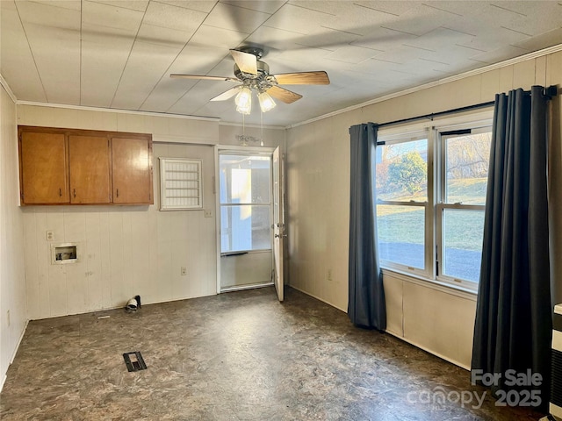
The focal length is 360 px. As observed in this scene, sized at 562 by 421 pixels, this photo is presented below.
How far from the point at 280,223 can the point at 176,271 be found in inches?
61.2

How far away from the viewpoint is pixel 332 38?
2.29 metres

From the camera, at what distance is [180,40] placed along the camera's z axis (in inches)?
91.0

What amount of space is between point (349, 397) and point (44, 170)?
3858 mm

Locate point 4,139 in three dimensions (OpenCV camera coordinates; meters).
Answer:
(-2.47, -0.64, 3.26)

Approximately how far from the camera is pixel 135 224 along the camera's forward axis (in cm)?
466

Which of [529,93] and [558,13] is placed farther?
[529,93]

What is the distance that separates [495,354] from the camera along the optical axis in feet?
8.57

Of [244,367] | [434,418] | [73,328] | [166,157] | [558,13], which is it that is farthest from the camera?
[166,157]

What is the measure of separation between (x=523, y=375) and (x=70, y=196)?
4596 millimetres

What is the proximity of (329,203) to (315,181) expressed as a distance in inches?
17.6

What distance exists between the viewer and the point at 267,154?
5.62m

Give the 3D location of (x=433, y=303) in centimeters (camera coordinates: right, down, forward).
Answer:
(139, 85, 332)

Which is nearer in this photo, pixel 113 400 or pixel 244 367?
pixel 113 400

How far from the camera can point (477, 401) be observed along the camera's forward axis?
2574 millimetres

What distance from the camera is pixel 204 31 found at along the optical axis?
2160 millimetres

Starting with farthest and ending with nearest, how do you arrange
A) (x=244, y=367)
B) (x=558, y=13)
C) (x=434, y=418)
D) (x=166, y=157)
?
(x=166, y=157) → (x=244, y=367) → (x=434, y=418) → (x=558, y=13)

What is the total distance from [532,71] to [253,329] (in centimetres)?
335

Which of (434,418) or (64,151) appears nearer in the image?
(434,418)

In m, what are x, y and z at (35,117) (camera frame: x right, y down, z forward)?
(-2.73, -1.03, 4.04)

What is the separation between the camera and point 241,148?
5.35 meters

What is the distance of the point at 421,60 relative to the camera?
271 centimetres

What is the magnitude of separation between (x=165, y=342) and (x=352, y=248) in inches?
85.3
